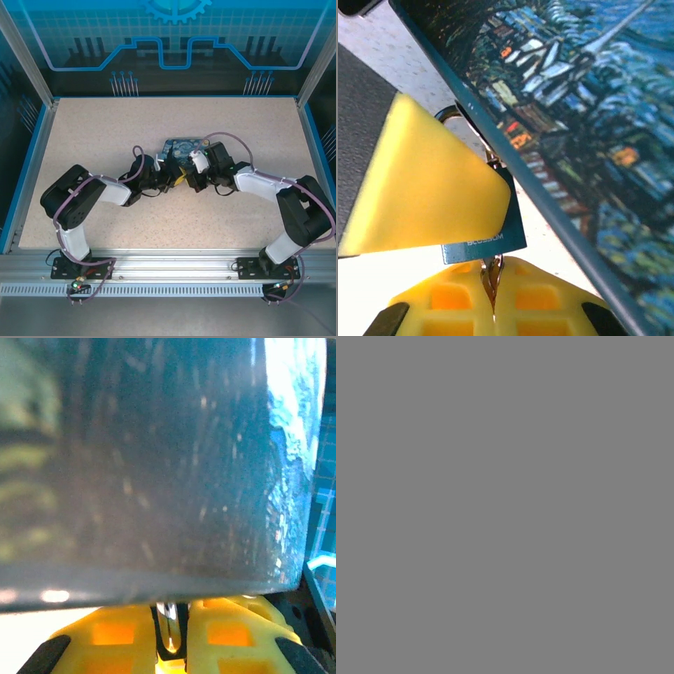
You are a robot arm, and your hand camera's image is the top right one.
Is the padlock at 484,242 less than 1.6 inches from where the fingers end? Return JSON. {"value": true}
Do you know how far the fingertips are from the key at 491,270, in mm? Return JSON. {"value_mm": 14}
